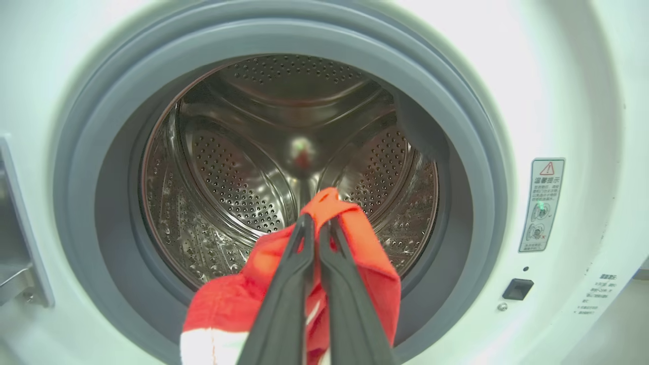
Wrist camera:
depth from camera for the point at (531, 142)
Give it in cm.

17.5

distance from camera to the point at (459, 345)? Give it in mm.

251

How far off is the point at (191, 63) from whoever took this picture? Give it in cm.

14.4

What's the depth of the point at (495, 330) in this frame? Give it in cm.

24.2

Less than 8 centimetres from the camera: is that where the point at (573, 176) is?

nope

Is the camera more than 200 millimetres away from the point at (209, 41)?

nope

